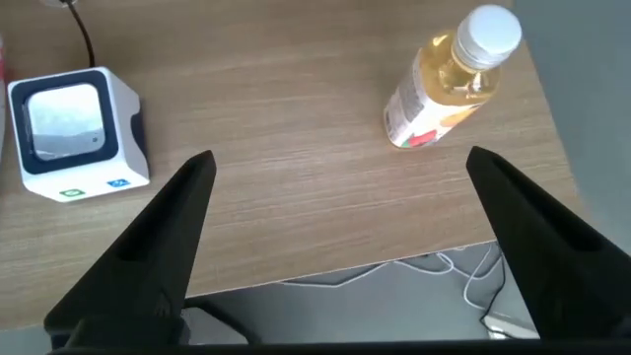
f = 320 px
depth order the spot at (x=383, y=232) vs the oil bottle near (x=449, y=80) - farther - The spot at (x=383, y=232).
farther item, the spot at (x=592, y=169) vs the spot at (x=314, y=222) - The spot at (x=592, y=169).
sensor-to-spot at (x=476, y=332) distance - 1015mm.
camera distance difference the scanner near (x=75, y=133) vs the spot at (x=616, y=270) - 230mm.
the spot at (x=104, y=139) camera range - 301mm.
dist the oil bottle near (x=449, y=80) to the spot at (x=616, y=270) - 199mm.
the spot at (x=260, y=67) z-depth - 396mm.
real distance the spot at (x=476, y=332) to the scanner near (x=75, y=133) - 1169mm.
